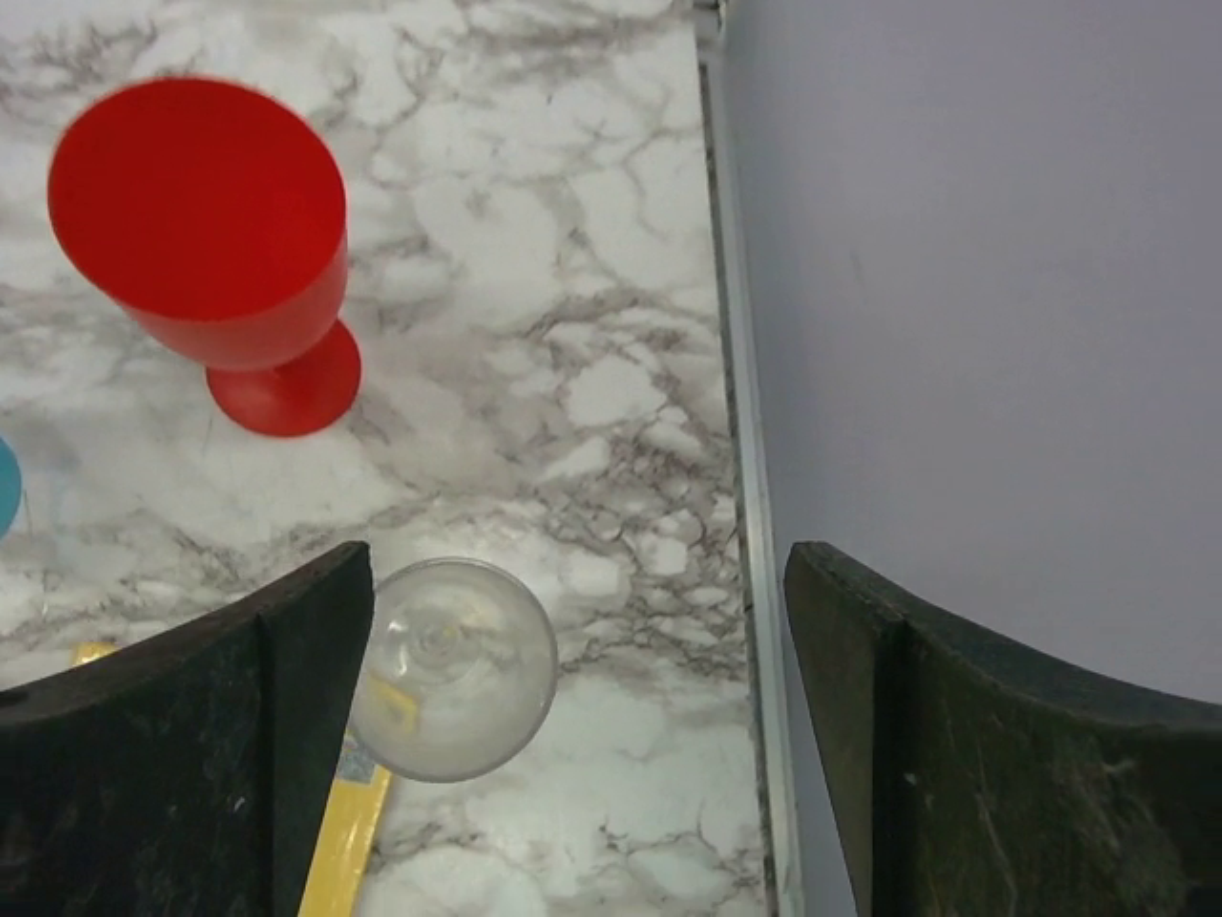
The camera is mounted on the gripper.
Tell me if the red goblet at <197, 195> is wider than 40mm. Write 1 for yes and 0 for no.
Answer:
1
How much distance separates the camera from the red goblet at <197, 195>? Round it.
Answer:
10in
